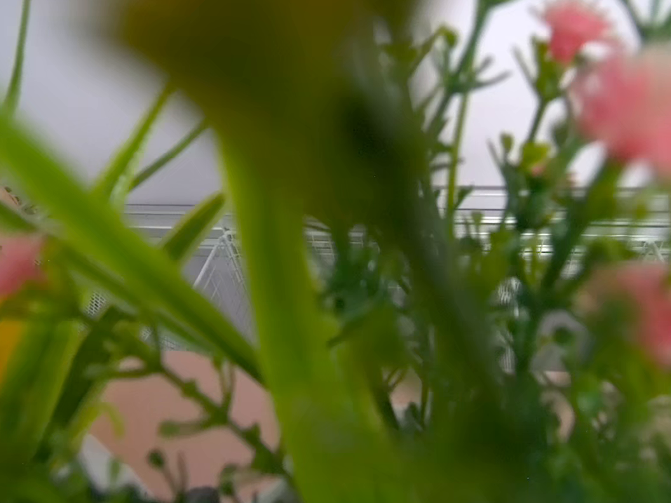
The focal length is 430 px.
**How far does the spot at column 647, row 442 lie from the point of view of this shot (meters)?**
About 0.059m.

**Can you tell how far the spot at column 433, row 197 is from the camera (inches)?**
About 2.7in.

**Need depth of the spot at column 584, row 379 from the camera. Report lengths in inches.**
About 2.5in.

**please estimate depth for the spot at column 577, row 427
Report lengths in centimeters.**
About 6.2cm.

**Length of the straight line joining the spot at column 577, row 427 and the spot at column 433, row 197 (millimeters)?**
About 42mm.

